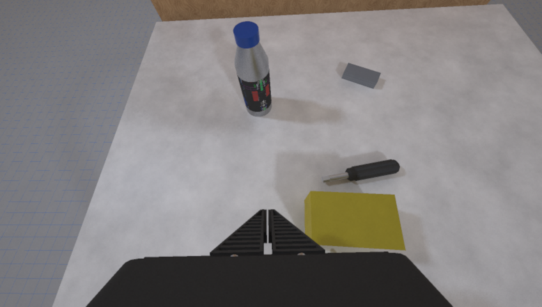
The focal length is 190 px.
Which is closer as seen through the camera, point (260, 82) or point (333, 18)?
point (260, 82)

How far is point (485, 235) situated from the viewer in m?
0.253

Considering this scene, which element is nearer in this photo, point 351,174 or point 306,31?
point 351,174

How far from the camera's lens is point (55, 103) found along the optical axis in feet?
4.248

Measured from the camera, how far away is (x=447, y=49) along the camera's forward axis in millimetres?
385

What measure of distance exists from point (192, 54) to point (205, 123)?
18.4 centimetres

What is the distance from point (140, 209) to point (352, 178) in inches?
12.55

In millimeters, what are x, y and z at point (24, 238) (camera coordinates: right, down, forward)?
(-1233, 427, 955)

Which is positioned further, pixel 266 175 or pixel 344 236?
pixel 266 175

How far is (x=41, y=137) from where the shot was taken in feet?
3.902

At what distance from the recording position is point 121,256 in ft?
0.871

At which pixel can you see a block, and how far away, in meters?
[353,220], 0.208 meters

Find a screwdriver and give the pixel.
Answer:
(365, 171)

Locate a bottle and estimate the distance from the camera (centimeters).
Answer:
[252, 69], 24.8 centimeters

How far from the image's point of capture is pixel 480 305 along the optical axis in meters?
0.225

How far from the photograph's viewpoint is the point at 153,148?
330mm

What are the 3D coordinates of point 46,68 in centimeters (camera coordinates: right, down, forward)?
(-168.8, -63.6, 143.3)

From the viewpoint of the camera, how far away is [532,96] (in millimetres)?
332

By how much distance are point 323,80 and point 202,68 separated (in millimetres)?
250

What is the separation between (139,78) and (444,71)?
23.78 inches
